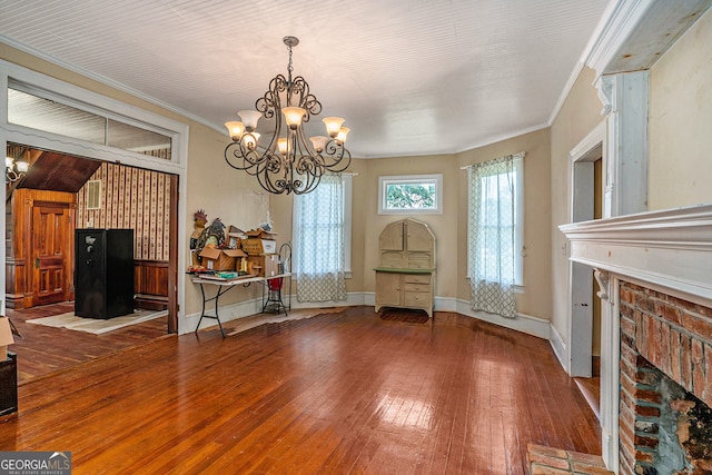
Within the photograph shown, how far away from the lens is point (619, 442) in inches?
74.1

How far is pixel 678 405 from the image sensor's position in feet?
5.44

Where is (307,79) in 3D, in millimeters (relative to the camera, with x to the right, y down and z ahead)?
(-458, -1497, 3357)

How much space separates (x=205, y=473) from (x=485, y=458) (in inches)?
61.6

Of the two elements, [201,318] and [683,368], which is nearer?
[683,368]

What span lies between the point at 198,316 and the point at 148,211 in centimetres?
236

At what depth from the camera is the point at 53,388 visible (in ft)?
9.40

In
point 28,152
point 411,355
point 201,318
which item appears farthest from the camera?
point 28,152

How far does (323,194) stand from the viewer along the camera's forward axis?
6.14 meters

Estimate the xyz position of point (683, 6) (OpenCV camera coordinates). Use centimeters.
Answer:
(138, -98, 150)

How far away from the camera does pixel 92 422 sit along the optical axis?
7.77 feet

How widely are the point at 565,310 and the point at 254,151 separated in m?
3.36

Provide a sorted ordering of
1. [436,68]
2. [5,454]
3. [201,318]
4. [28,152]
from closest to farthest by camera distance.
[5,454]
[436,68]
[201,318]
[28,152]

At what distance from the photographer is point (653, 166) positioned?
6.35 feet

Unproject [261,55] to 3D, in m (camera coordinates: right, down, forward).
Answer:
(-0.77, -1.49, 2.90)

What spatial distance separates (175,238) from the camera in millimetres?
4387

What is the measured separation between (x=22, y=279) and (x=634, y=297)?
321 inches

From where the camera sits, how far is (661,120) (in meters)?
1.86

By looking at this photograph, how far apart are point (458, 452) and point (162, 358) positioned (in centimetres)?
297

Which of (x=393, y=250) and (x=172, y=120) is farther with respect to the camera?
(x=393, y=250)

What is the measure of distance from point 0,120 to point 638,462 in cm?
461

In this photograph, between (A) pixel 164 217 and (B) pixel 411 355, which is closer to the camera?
(B) pixel 411 355

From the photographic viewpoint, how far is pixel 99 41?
109 inches
